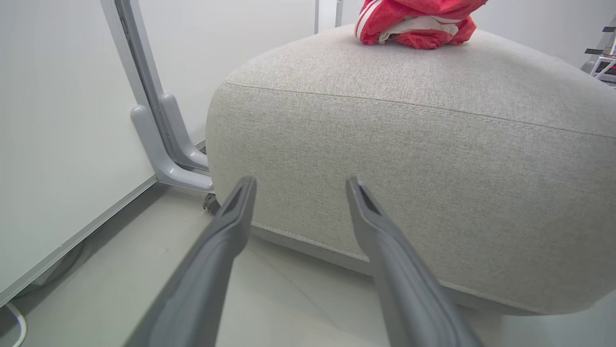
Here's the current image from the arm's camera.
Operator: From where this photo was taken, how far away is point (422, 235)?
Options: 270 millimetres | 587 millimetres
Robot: 270 millimetres
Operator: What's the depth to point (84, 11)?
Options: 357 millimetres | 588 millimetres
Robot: 357 millimetres
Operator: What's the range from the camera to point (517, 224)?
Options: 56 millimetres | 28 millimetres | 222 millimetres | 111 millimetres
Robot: 222 millimetres
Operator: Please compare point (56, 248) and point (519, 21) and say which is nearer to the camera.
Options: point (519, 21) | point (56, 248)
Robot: point (56, 248)
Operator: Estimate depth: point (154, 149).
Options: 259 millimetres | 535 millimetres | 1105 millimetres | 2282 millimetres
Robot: 535 millimetres
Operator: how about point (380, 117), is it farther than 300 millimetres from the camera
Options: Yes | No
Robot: No
